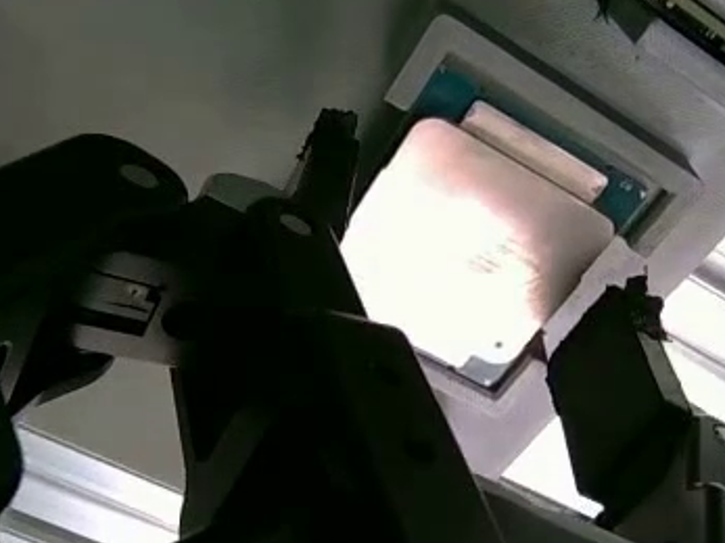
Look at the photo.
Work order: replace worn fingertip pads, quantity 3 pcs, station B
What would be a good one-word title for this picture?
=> Gripper
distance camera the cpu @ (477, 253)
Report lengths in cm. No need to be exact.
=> The depth is 15 cm.
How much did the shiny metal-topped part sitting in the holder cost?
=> The photo can't tell me what it cost.
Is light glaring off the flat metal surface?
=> Yes, very brightly.
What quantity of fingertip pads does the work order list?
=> 3 pcs
